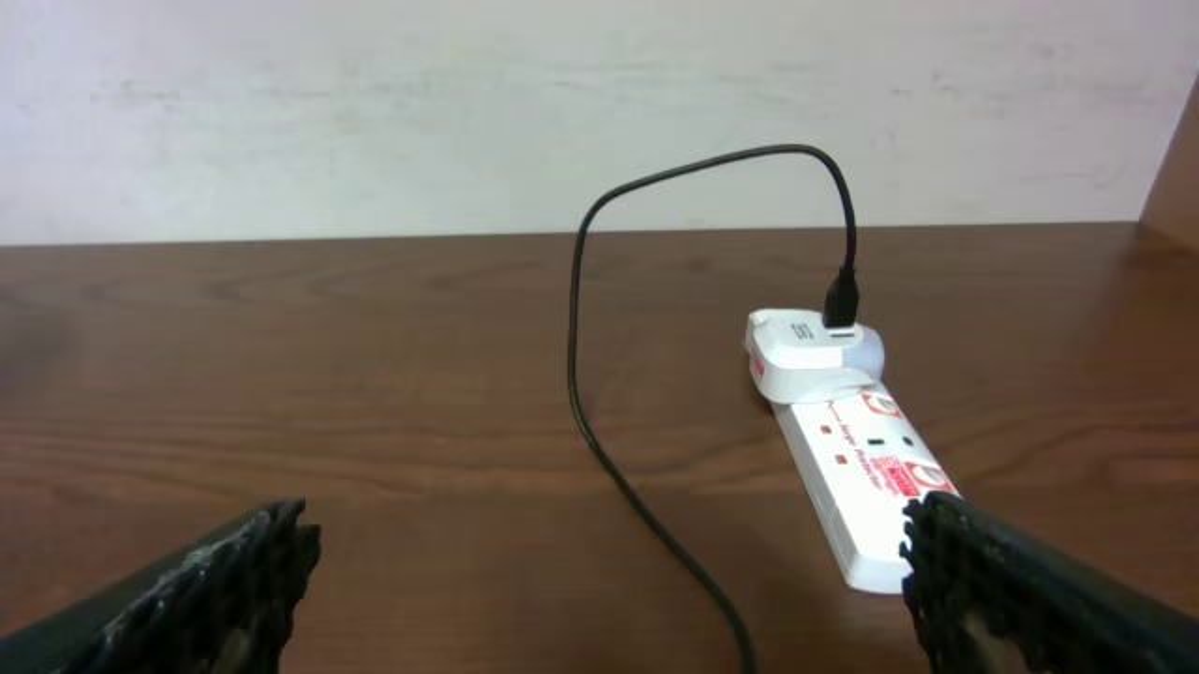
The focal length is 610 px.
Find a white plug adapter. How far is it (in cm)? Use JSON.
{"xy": [868, 467], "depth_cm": 29.5}
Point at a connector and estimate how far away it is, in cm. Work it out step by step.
Position in the image: (843, 291)
Edge pixels: (837, 326), (847, 269)
Size in pixels = sqrt((847 - 837)**2 + (326 - 269)**2) = 58 px
True size ~ 3.3 cm
Depth = focal length * true size / size in pixels = 610 * 3.3 / 58 = 34.7 cm
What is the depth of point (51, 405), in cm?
39.8
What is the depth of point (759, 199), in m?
0.599
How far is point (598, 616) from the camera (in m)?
0.257
